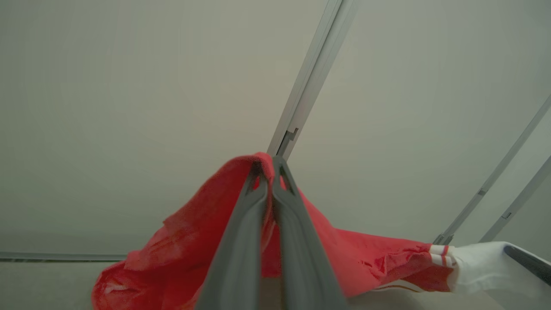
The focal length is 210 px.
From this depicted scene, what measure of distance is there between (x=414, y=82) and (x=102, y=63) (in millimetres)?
684

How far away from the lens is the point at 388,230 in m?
0.780

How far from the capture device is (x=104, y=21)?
1.018 ft

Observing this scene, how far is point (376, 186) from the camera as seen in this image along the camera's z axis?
2.165 feet

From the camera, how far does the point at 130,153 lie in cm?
39.5

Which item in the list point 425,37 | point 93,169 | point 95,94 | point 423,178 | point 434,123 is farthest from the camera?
point 423,178

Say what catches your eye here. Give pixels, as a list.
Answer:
- garment [172, 249]

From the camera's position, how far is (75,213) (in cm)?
40.5

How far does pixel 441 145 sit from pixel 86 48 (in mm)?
931

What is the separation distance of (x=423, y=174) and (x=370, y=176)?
235 mm

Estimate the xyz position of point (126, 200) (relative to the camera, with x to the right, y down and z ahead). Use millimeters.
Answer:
(-304, 104, 428)

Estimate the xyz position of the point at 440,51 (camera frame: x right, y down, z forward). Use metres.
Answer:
(0.432, -0.258, 0.530)

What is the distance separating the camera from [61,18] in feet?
0.957

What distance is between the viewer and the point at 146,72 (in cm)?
35.4

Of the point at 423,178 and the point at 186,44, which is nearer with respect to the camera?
the point at 186,44

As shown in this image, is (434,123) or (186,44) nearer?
(186,44)

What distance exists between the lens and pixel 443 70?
55.9 centimetres

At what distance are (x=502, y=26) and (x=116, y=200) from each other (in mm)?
1095
